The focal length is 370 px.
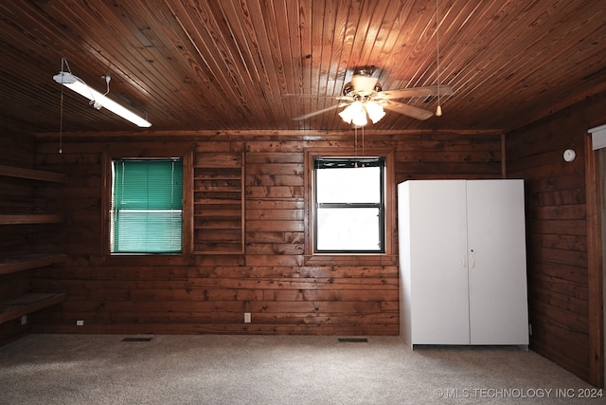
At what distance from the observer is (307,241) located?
15.1ft

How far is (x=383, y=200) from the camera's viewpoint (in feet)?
15.4

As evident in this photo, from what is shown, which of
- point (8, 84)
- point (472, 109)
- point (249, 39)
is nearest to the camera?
point (249, 39)

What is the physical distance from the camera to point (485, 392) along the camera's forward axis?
10.1ft

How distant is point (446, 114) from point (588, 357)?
102 inches

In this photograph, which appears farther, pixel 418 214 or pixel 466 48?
pixel 418 214

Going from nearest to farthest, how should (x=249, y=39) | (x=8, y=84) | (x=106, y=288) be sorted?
(x=249, y=39), (x=8, y=84), (x=106, y=288)

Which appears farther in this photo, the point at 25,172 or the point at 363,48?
the point at 25,172

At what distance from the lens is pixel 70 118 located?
4066mm

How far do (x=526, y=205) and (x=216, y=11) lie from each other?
3.86 metres

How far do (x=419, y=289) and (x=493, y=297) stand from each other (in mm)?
777

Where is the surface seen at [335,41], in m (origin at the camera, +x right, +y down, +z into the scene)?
(0.20, -1.00, 2.31)

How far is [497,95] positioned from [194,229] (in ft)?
11.9

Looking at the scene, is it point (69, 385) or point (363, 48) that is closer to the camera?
point (363, 48)

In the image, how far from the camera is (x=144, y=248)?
4.68 meters

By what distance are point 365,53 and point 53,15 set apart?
6.07 ft

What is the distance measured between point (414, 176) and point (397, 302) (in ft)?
5.12

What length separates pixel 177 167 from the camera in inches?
186

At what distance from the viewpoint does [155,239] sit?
467 cm

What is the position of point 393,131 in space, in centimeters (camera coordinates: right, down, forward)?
(113, -89, 464)

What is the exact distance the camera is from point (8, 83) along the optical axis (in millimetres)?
3074

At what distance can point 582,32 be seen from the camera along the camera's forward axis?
2.22m

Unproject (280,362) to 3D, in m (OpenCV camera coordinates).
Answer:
(-0.22, 1.60, 3.70)
